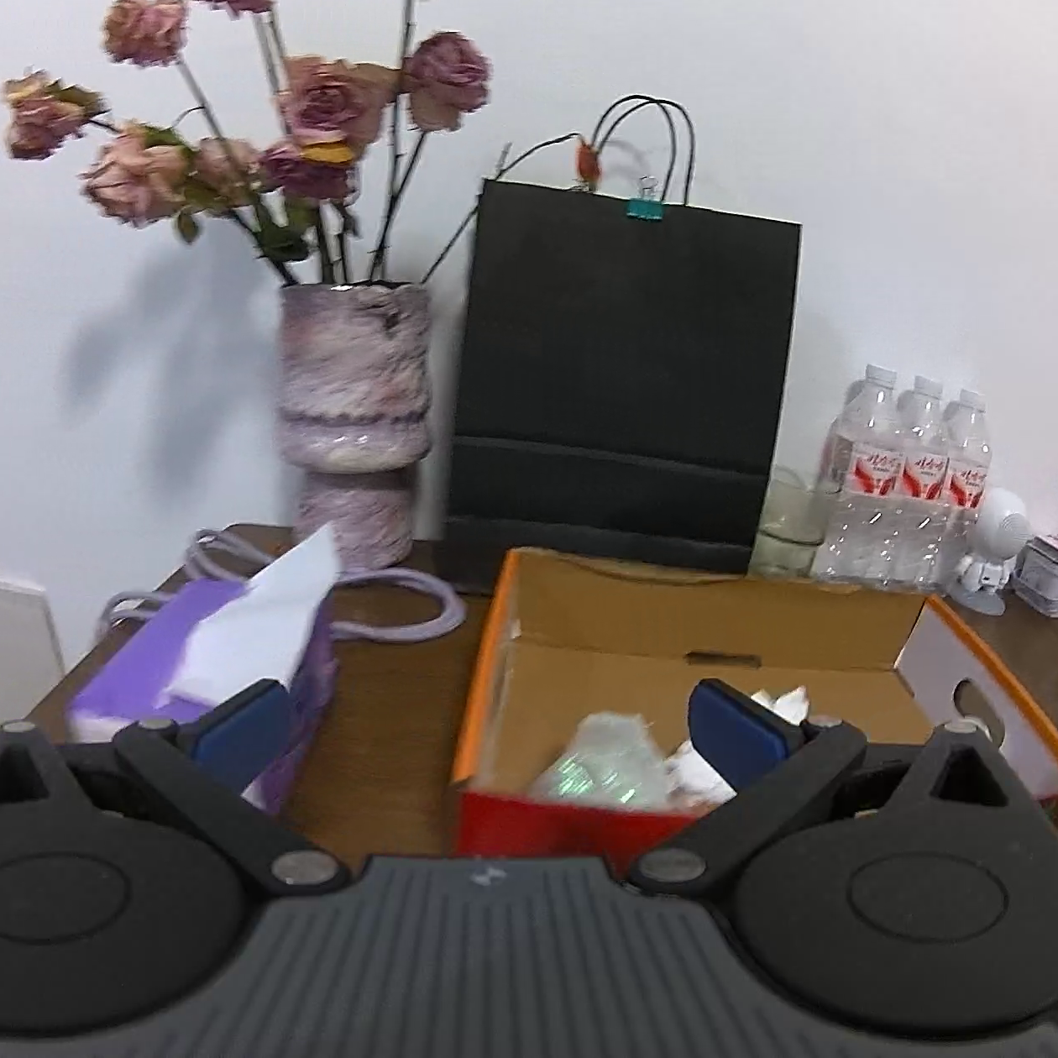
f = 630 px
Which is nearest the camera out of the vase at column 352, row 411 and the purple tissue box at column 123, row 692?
Of the vase at column 352, row 411 and the purple tissue box at column 123, row 692, the one in front from the camera's view is the purple tissue box.

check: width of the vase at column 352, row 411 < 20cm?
yep

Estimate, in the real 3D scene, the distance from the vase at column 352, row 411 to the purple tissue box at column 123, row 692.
distance from the vase at column 352, row 411 to the purple tissue box at column 123, row 692 is roughly 28cm

